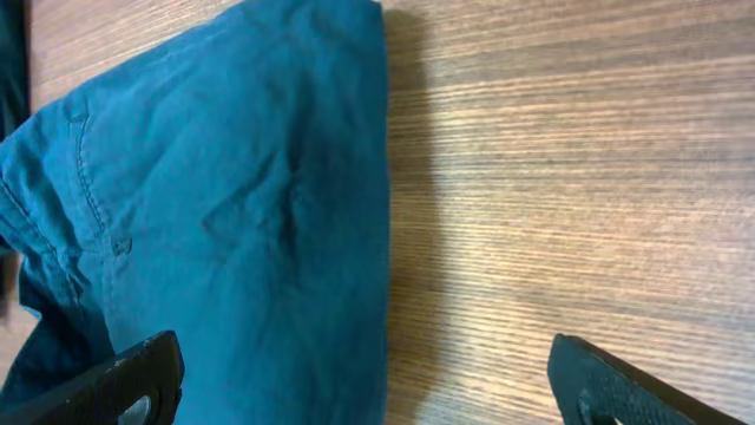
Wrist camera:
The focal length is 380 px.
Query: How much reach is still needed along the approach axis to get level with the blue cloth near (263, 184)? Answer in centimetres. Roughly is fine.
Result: 9
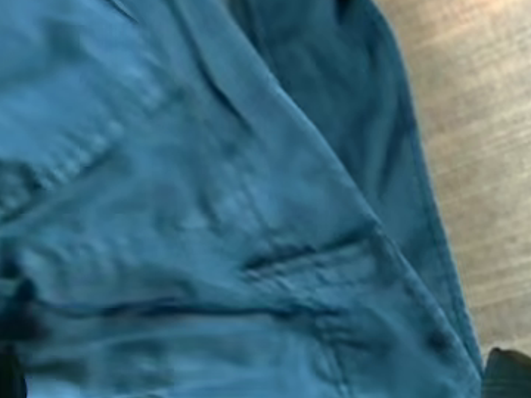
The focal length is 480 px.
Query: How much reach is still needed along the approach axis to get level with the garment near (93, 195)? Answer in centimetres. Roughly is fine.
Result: 7
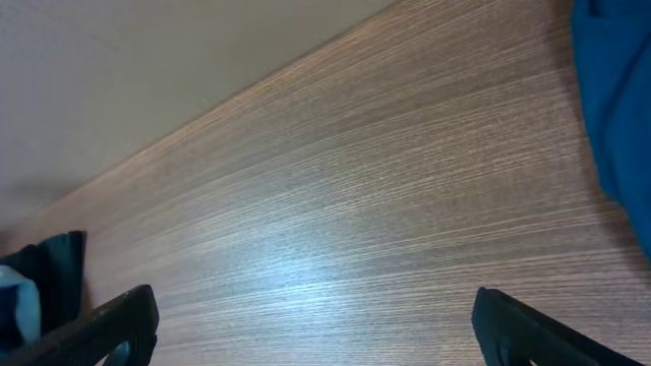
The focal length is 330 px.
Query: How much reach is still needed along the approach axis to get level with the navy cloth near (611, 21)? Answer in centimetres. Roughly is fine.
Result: 15
